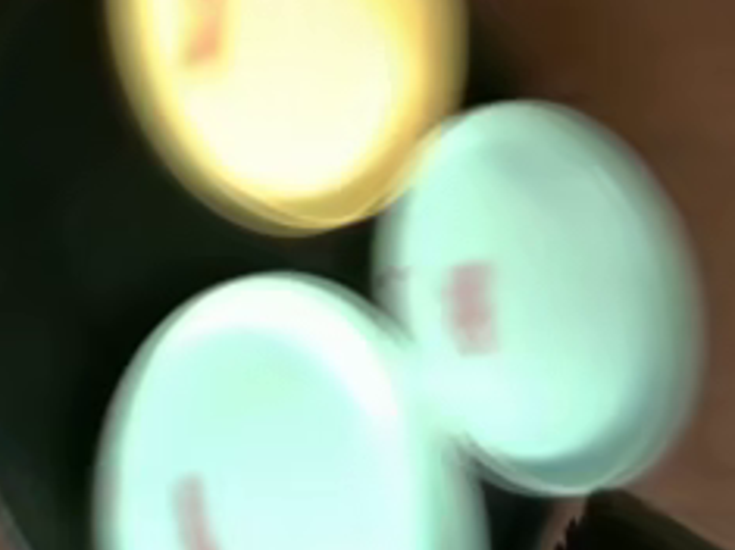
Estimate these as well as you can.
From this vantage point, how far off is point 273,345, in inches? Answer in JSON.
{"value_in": 16.6}

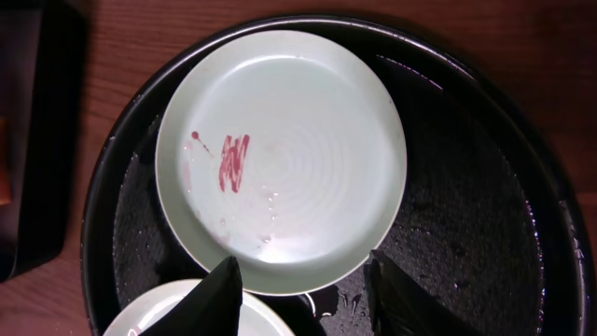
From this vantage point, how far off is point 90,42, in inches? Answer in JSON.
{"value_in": 11.4}

